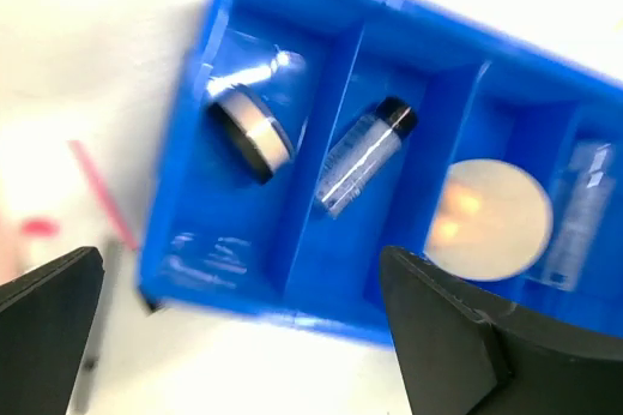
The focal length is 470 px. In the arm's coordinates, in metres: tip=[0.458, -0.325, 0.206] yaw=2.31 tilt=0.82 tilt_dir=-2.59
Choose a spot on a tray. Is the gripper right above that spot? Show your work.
Tray: at (229, 271)
Going straight down, the gripper lands at: (194, 205)
Error right in the image ≈ 0.022 m
Error up in the image ≈ -0.046 m
Image right, in the arm's axes = (cos(yaw), sin(yaw)) = (cos(2.31), sin(2.31)) = (-0.674, 0.739)
Image up, in the arm's axes = (-sin(yaw), cos(yaw)) = (-0.739, -0.674)
Move = error right * image right + error up * image up = 0.022 * (-0.674, 0.739) + (-0.046) * (-0.739, -0.674) = (0.019, 0.047) m
Target = tip + move = (0.458, -0.325) + (0.019, 0.047) = (0.477, -0.278) m
Distance to move = sqrt(0.019^2 + 0.047^2) = 0.051 m
Lined up (within 0.02 m)? 0.051 >= 0.02, so no
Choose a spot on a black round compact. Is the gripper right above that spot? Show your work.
Black round compact: at (249, 133)
Going straight down, the gripper lands at: (194, 205)
Error right in the image ≈ 0.028 m
Error up in the image ≈ 0.046 m
Image right, in the arm's axes = (cos(yaw), sin(yaw)) = (cos(2.31), sin(2.31)) = (-0.674, 0.739)
Image up, in the arm's axes = (-sin(yaw), cos(yaw)) = (-0.739, -0.674)
Move = error right * image right + error up * image up = 0.028 * (-0.674, 0.739) + 0.046 * (-0.739, -0.674) = (-0.053, -0.010) m
Target = tip + move = (0.458, -0.325) + (-0.053, -0.010) = (0.405, -0.335) m
Distance to move = sqrt((-0.053)^2 + (-0.010)^2) = 0.054 m
Lined up (within 0.02 m)? 0.054 >= 0.02, so no
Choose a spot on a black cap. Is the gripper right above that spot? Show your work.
Black cap: at (397, 115)
Going straight down, the gripper lands at: (194, 205)
Error right in the image ≈ 0.136 m
Error up in the image ≈ 0.061 m
Image right, in the arm's axes = (cos(yaw), sin(yaw)) = (cos(2.31), sin(2.31)) = (-0.674, 0.739)
Image up, in the arm's axes = (-sin(yaw), cos(yaw)) = (-0.739, -0.674)
Move = error right * image right + error up * image up = 0.136 * (-0.674, 0.739) + 0.061 * (-0.739, -0.674) = (-0.137, 0.059) m
Target = tip + move = (0.458, -0.325) + (-0.137, 0.059) = (0.321, -0.266) m
Distance to move = sqrt((-0.137)^2 + 0.059^2) = 0.149 m
Lined up (within 0.02 m)? 0.149 >= 0.02, so no
